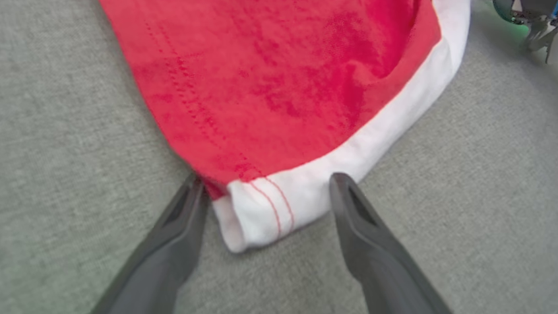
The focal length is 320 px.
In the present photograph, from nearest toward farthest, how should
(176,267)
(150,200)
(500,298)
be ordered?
1. (176,267)
2. (150,200)
3. (500,298)

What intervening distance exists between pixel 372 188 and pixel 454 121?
69 millimetres

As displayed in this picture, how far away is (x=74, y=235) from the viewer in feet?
0.28

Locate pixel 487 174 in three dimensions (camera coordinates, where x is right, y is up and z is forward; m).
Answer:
(0.098, -0.008, 0.150)

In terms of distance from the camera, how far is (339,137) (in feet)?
0.42

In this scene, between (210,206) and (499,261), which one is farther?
(499,261)

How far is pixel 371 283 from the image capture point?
7.3 cm

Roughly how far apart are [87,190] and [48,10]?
85 millimetres

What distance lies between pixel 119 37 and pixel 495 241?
0.17 m

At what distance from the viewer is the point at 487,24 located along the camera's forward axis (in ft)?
0.76

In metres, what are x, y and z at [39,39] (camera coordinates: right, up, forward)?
(-0.089, 0.043, 0.116)

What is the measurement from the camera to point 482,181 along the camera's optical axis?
146mm

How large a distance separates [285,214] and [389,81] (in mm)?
79

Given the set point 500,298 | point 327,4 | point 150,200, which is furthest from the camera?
point 327,4

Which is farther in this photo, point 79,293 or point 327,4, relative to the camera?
point 327,4

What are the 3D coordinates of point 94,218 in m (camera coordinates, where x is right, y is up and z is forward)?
(-0.051, -0.017, 0.089)

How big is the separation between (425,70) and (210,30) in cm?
9.9

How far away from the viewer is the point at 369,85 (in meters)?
0.14

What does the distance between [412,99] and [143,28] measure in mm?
116

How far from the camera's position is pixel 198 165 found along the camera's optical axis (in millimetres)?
103

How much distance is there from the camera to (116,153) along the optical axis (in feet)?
0.33

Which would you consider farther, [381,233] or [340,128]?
[340,128]

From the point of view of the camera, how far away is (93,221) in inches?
3.47
